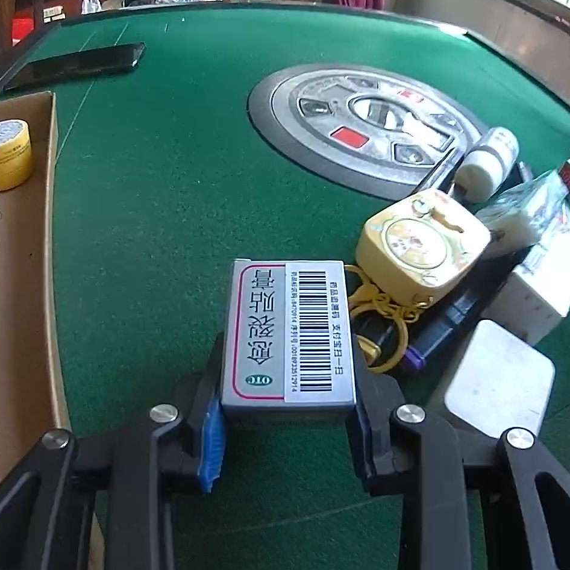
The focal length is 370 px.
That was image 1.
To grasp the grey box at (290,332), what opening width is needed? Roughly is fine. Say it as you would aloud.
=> Three centimetres.
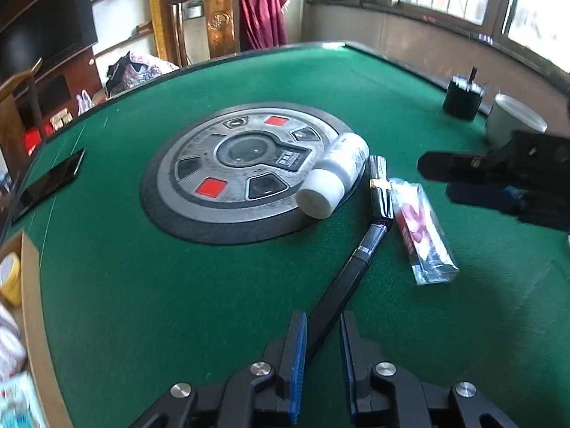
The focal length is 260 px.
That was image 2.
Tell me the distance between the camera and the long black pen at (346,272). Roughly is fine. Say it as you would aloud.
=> Sixteen centimetres.
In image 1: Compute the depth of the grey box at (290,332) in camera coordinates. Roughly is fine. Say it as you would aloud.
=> Nine centimetres.
